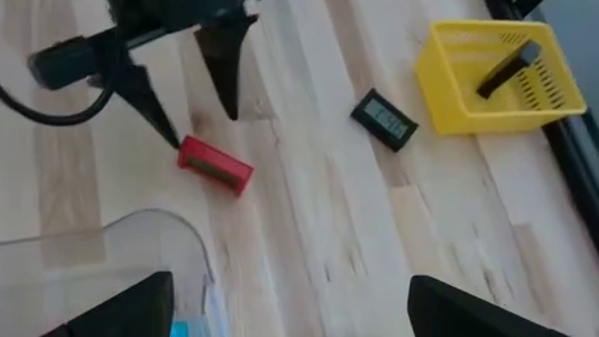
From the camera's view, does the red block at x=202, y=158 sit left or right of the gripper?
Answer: left
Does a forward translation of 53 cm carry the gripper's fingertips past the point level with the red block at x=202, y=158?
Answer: yes
